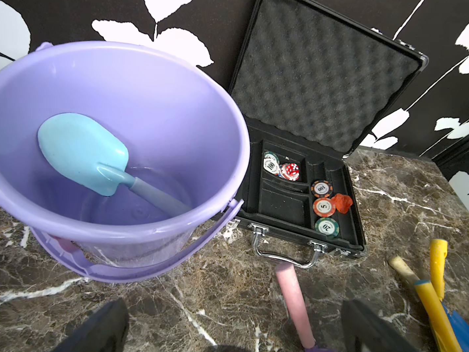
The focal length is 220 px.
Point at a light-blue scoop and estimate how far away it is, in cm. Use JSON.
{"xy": [81, 149], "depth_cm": 23.1}
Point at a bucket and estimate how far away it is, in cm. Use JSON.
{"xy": [149, 97], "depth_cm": 27.6}
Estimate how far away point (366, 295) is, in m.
0.376
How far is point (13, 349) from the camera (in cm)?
21.9
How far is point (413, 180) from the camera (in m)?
0.615
